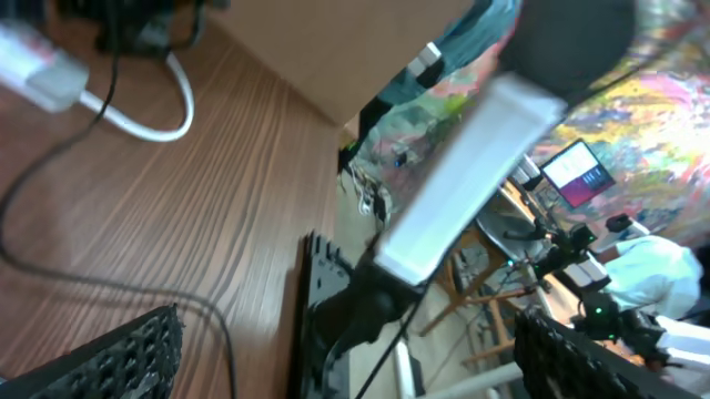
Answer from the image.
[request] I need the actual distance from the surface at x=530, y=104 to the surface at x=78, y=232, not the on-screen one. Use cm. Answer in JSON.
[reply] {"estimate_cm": 37.7}
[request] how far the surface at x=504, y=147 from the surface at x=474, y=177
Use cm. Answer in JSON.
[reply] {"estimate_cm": 3.2}
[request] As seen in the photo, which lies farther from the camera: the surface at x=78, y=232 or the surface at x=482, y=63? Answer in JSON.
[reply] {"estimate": "surface at x=482, y=63"}
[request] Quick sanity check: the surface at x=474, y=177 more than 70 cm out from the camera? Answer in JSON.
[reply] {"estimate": false}
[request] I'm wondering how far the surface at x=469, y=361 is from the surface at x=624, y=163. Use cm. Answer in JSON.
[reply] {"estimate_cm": 187.2}
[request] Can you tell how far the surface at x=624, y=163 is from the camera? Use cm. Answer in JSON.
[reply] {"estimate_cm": 261.8}
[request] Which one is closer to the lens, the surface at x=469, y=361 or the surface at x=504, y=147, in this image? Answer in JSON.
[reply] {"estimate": "surface at x=504, y=147"}
